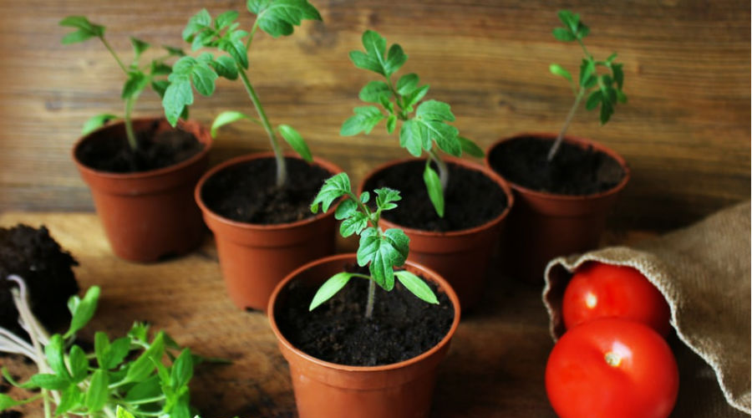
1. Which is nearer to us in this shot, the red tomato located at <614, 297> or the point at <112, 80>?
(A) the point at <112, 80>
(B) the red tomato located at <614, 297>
B
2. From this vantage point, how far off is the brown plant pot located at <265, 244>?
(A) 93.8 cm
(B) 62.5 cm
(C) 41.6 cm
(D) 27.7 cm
B
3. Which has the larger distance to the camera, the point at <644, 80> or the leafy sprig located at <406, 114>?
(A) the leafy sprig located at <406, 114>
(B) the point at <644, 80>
B
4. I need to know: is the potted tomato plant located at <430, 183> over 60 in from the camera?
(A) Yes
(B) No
B
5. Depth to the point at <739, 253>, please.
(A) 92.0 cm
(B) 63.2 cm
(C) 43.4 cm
B
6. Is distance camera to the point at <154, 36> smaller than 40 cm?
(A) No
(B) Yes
A
